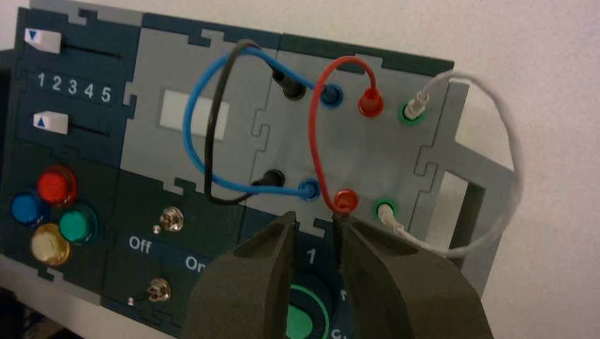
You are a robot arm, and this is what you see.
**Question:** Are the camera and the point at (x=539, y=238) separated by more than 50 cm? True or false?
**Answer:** False.

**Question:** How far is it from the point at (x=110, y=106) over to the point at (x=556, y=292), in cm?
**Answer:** 34.3 cm.

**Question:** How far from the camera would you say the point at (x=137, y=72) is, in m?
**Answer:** 0.205 m.

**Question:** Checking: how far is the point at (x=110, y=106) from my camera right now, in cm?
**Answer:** 21.3 cm.

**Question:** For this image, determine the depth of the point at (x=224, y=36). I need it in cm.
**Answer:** 18.9 cm.

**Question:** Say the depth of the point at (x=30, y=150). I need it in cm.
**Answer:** 23.2 cm.

